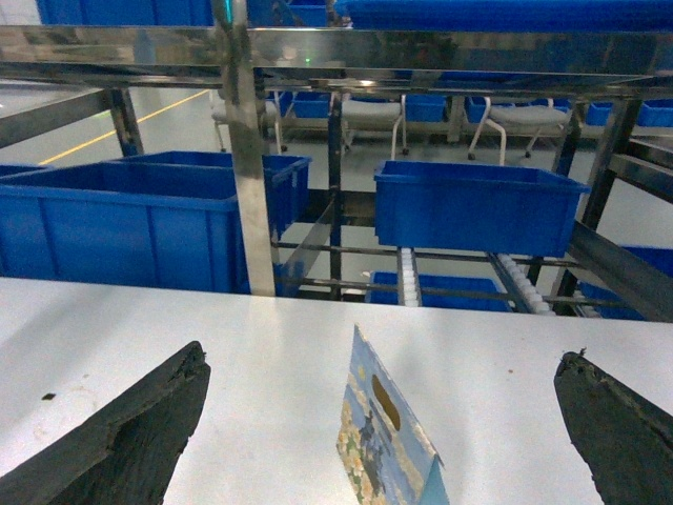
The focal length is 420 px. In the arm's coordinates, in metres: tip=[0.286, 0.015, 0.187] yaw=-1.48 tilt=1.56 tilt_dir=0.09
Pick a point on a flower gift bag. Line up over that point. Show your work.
Flower gift bag: pixel (385, 447)
Spot straight below the gripper: below the picture
Offset right in the picture: about 0.014 m
Offset up in the picture: about 0.121 m
Picture right, in the arm's axes = (cos(yaw), sin(yaw)) = (cos(-1.48), sin(-1.48)) = (0.091, -0.996)
Picture up, in the arm's axes = (-sin(yaw), cos(yaw)) = (0.996, 0.091)
Move = offset right * picture right + offset up * picture up = 0.014 * (0.091, -0.996) + 0.121 * (0.996, 0.091) = (0.122, -0.003) m
Goal = tip + move = (0.286, 0.015) + (0.122, -0.003) = (0.408, 0.012) m
Distance to move = sqrt(0.122^2 + (-0.003)^2) = 0.122 m
Lined up to begin with (within 0.02 m)? 0.122 >= 0.02, so no
